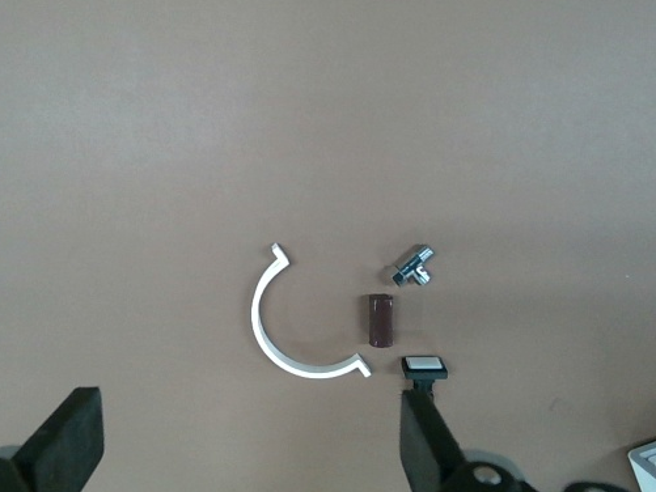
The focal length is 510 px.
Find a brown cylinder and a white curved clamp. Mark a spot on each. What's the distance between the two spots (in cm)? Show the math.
Brown cylinder: at (379, 302), depth: about 61.4 cm
White curved clamp: at (292, 365), depth: about 63.5 cm
Offset across the image: about 13.2 cm
Depth offset = 63.5 - 61.4 = 2.1 cm
Straight-line distance = sqrt(offset across the image^2 + depth offset^2) = sqrt(13.2^2 + 2.1^2) = 13.4 cm
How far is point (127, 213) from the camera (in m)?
0.639
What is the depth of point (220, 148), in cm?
62.4
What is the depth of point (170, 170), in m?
0.630
